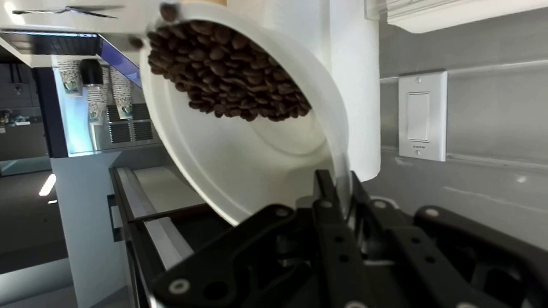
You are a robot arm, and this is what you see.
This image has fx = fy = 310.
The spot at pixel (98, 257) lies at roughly 2.091 meters from the camera.
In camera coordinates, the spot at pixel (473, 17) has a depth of 0.263 meters.
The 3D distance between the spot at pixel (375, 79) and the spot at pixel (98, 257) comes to 2.293 meters.
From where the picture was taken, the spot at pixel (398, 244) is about 0.094 meters away.
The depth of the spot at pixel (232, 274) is 0.090 meters.
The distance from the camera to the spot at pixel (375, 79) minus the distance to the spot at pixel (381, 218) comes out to 0.247 meters.
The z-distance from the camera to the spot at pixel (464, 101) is 0.378 meters.
